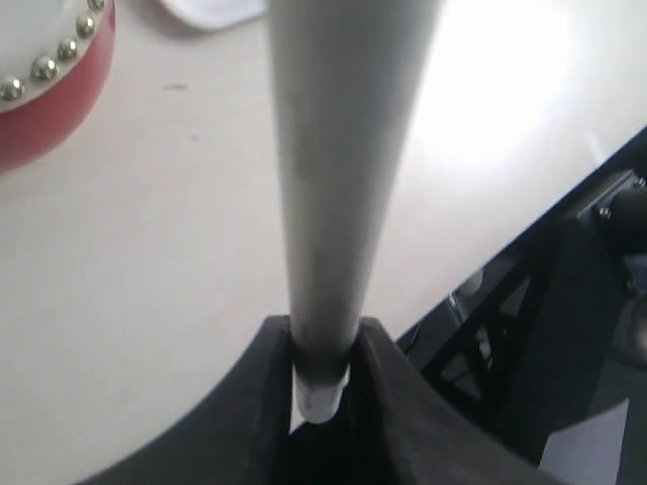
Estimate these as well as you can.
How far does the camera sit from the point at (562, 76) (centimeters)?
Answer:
49.4 centimeters
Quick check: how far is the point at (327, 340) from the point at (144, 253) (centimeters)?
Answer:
21.1 centimeters
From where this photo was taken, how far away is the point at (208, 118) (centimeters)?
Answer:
31.2 centimeters
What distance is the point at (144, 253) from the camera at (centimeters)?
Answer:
28.1 centimeters
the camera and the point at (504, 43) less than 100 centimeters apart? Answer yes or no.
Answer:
Yes
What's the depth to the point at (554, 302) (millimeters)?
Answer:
442 millimeters
